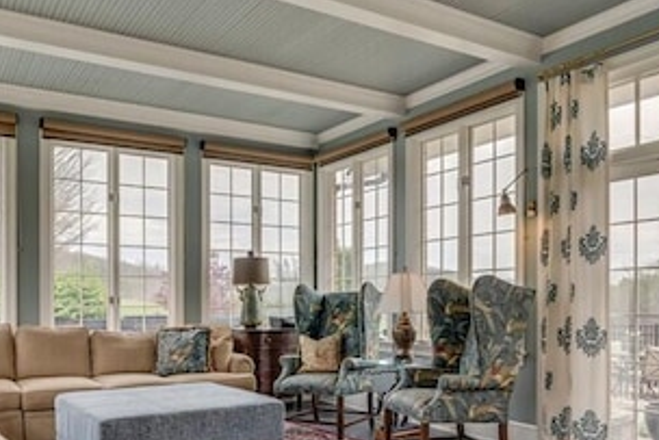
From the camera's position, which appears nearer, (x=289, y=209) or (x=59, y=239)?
(x=59, y=239)

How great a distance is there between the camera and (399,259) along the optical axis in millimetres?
5778

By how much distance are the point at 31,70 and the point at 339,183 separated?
3.06 metres

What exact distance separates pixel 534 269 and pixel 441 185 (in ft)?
4.29

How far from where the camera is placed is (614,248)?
13.6 ft

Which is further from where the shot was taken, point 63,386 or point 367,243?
point 367,243

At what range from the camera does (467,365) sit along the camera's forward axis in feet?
13.6

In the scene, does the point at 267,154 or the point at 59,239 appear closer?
the point at 59,239

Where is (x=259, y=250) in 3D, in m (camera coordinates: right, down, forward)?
(-0.73, 0.34, 6.64)

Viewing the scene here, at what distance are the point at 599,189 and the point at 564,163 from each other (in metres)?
0.30

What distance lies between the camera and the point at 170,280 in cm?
609

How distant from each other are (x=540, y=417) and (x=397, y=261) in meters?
2.02

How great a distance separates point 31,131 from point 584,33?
4.38 meters

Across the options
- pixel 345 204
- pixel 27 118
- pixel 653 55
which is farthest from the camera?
pixel 345 204

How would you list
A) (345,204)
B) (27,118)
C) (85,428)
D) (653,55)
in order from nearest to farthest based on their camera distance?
(85,428) → (653,55) → (27,118) → (345,204)

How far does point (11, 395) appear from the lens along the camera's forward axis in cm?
426

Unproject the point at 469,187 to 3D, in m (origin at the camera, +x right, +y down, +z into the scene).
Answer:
(1.10, -0.23, 5.22)

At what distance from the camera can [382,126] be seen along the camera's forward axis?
622 centimetres

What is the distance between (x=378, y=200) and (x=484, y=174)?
4.46ft

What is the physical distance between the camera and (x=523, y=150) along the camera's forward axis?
473cm

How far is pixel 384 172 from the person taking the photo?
6.21 meters

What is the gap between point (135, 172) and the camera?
6068 mm

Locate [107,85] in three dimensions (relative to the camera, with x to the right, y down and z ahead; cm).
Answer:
(-186, -109, 553)
